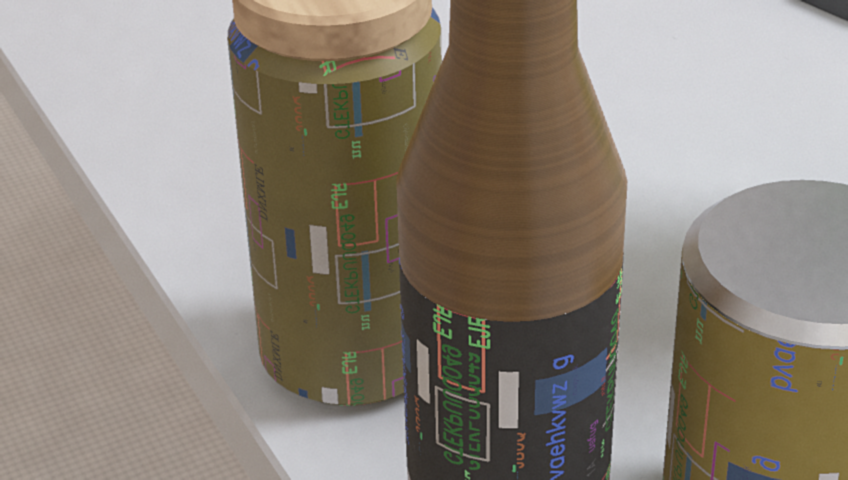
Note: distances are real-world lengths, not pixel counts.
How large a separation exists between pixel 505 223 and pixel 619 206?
33 millimetres

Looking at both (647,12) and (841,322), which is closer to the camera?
(841,322)

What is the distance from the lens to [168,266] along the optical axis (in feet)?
2.112

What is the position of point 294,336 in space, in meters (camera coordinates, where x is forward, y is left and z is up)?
(0.558, 0.043, -0.032)

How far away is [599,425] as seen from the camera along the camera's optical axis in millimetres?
467

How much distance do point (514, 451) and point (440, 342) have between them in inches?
1.52

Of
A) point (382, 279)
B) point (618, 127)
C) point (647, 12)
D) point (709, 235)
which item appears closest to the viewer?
point (709, 235)

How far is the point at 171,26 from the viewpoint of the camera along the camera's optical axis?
795 mm

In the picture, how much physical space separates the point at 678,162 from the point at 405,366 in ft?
0.852

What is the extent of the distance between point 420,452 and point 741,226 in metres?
0.109

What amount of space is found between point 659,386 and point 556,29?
0.700 ft

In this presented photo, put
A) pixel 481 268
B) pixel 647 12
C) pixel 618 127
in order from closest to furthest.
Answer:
1. pixel 481 268
2. pixel 618 127
3. pixel 647 12

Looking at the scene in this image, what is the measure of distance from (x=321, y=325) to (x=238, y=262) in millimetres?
103

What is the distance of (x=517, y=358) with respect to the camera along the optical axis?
1.433 ft

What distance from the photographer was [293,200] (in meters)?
0.524

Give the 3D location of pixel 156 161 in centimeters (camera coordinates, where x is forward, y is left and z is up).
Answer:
(70.3, 11.1, 3.3)

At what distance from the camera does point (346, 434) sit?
1.857ft

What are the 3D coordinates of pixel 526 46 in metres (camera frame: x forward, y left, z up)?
(0.399, -0.024, 0.046)

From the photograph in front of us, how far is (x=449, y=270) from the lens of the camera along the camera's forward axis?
16.79 inches

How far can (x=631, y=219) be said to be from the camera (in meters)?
0.662

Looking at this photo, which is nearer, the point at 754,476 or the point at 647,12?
the point at 754,476

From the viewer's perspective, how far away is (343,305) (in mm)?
544

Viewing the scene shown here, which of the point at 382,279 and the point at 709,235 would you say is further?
the point at 382,279
